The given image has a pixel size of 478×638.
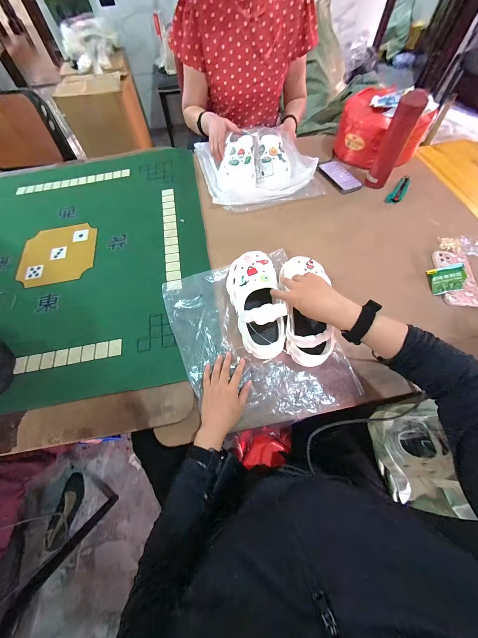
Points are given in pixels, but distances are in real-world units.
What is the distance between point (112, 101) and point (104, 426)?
180.3 cm

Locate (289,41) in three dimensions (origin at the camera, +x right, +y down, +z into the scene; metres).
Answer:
(0.156, -0.853, 0.711)

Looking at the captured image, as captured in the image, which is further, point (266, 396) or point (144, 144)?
point (144, 144)

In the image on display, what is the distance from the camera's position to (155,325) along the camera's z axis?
54.7 cm

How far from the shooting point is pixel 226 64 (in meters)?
0.722

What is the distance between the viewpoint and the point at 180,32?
2.223 ft

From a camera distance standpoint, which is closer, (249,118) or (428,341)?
(428,341)

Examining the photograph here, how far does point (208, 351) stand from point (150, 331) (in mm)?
147

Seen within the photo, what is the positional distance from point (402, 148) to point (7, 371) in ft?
3.649

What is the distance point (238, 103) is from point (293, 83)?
0.702 feet

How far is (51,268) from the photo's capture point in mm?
642

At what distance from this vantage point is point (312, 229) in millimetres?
670

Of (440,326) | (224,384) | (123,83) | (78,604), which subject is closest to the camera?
(224,384)

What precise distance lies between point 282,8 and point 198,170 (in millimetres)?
478

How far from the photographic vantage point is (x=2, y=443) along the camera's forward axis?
0.446m

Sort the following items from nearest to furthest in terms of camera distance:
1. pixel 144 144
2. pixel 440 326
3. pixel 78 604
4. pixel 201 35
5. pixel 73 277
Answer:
pixel 440 326, pixel 73 277, pixel 201 35, pixel 78 604, pixel 144 144

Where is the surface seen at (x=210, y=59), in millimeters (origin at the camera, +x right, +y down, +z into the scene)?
(-87, -806, 716)

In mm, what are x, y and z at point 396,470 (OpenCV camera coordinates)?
(304, 294, 446)

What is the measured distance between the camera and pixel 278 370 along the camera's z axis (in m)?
0.505

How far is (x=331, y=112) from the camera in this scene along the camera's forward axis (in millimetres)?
993

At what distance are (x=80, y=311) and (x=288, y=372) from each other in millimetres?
515

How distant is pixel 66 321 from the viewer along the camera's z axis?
55.0 centimetres

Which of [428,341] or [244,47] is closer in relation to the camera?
[428,341]
